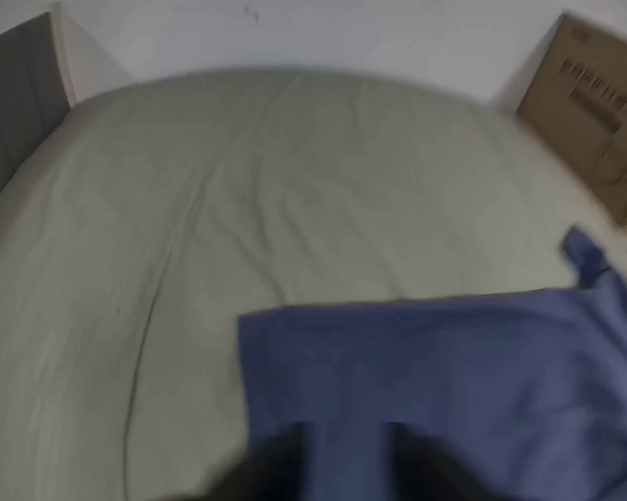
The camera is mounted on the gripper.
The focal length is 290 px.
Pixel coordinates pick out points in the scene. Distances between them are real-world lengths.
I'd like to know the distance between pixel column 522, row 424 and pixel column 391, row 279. 16.9 centimeters
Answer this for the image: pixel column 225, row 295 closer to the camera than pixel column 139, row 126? yes
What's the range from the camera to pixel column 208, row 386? 17.4 centimeters
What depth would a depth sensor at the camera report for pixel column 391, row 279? 23.5 centimeters
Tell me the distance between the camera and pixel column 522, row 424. 15.5 centimeters
